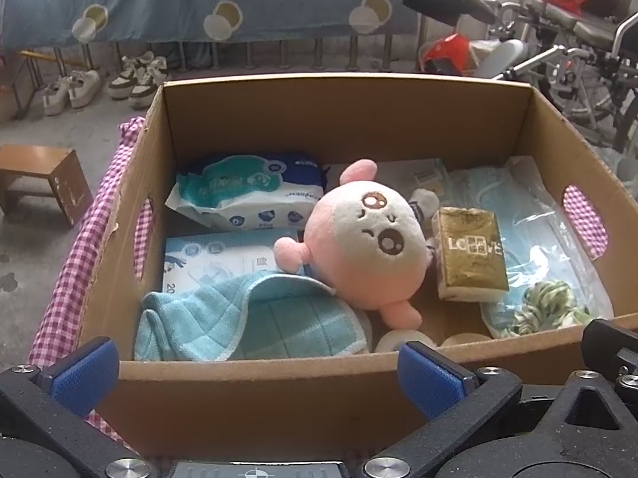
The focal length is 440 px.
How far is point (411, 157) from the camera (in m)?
0.41
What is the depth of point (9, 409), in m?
0.07
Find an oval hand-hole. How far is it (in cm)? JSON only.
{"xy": [582, 213], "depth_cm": 29.6}
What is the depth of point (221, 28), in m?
1.55
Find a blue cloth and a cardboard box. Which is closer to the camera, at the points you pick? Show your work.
Blue cloth: at (255, 315), depth ≈ 27.4 cm
Cardboard box: at (326, 407), depth ≈ 18.5 cm
Comparison: 18.5 < 27.4
Closer: cardboard box
